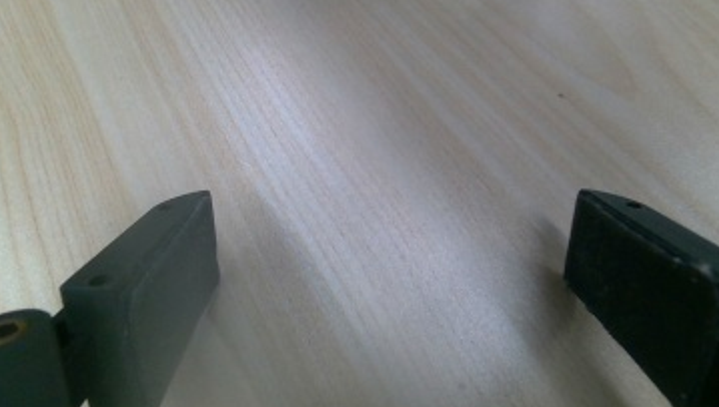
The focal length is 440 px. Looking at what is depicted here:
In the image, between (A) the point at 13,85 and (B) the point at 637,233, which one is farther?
(A) the point at 13,85

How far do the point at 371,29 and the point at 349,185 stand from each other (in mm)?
52

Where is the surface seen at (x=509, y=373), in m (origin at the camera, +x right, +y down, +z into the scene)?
(0.032, 0.036, 0.094)

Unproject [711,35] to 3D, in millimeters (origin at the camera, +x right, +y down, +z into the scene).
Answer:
(106, -51, 130)

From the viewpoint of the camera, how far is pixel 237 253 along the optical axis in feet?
0.34

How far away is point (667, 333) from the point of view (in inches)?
2.65

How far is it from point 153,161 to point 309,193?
0.04 metres

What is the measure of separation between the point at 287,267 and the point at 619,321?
0.220 ft

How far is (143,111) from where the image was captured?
0.385ft

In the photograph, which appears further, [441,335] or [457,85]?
[457,85]

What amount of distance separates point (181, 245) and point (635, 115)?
0.396 feet

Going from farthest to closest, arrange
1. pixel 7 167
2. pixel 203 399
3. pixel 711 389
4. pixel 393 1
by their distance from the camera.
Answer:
1. pixel 393 1
2. pixel 7 167
3. pixel 203 399
4. pixel 711 389

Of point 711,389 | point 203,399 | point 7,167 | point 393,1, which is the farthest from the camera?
point 393,1

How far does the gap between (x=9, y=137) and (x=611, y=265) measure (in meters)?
0.15

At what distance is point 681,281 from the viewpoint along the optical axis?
64 mm

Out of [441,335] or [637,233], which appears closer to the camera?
[637,233]

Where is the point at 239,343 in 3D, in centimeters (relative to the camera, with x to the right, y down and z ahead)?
(-2.6, 3.0, 9.5)

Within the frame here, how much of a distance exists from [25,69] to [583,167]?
15.9 cm

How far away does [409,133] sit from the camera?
116 mm

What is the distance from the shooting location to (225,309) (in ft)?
0.32

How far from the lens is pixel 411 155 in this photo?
0.374ft

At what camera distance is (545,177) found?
0.373 feet

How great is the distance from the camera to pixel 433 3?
0.439ft
